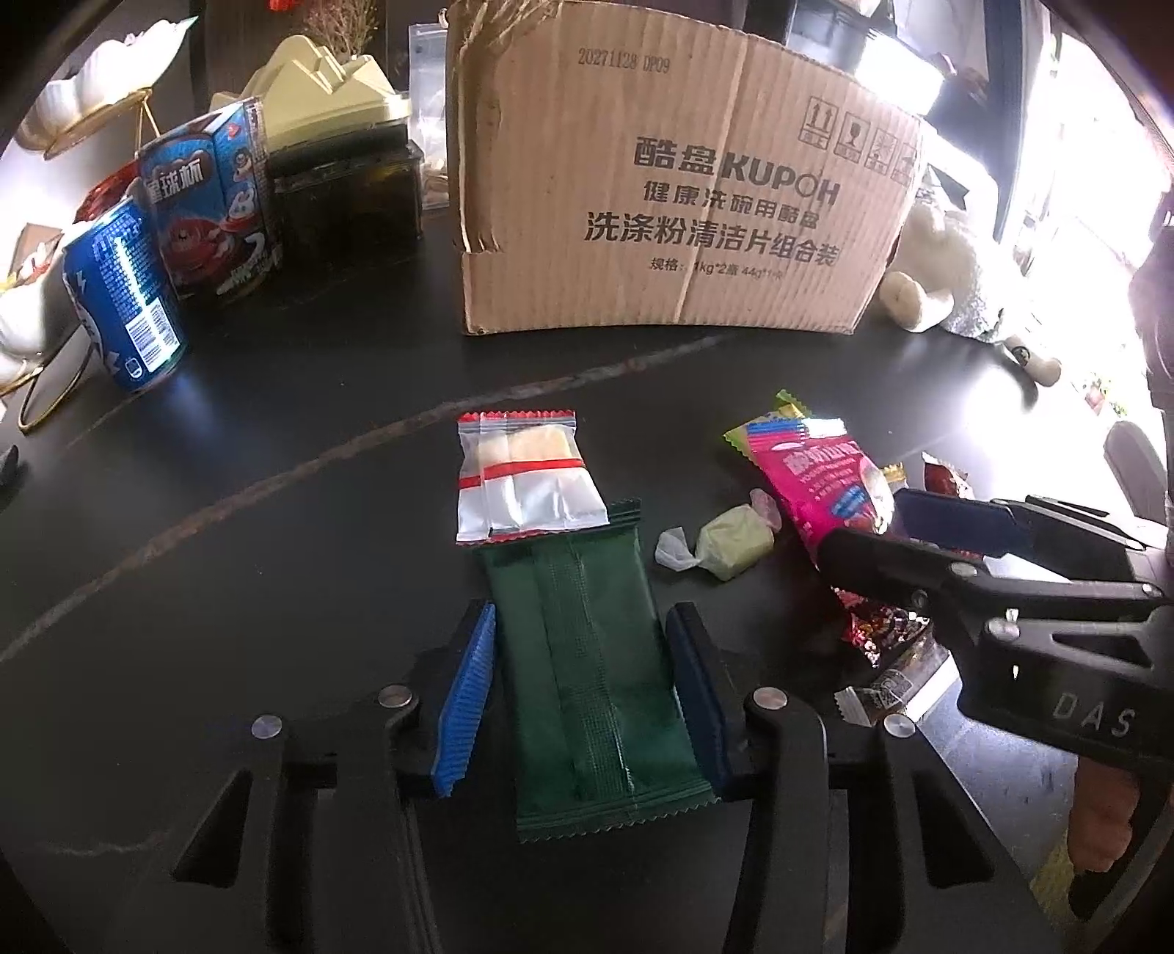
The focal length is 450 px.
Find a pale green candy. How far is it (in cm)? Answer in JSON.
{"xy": [727, 547], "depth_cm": 13.8}
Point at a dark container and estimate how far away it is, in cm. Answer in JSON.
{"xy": [345, 194], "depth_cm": 20.9}
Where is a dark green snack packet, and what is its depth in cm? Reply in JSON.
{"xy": [587, 676], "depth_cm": 11.0}
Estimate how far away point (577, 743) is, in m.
0.10
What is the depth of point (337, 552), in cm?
13.3
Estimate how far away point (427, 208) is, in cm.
29.8
